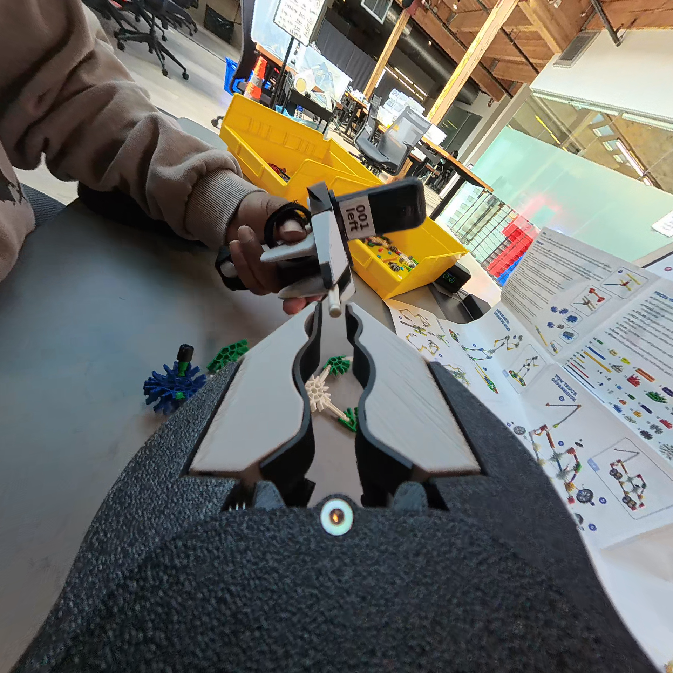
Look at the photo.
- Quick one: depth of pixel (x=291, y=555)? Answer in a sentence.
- Pixel (x=291, y=555) appears at a camera distance of 4.7 centimeters.
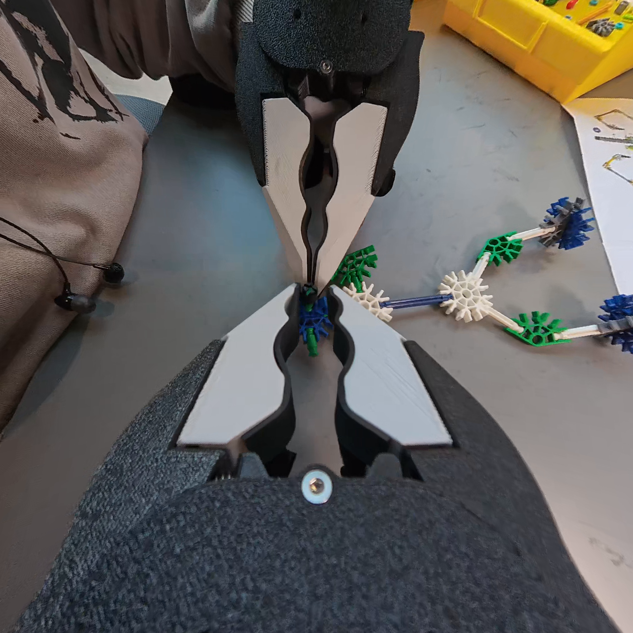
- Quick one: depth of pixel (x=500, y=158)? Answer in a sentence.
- Pixel (x=500, y=158) appears at a camera distance of 24.8 centimeters.
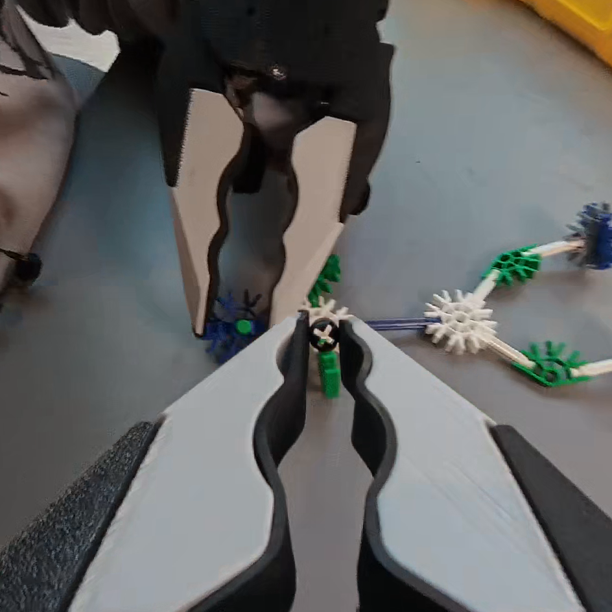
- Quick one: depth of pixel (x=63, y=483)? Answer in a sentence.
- Pixel (x=63, y=483) appears at a camera distance of 22.2 centimeters.
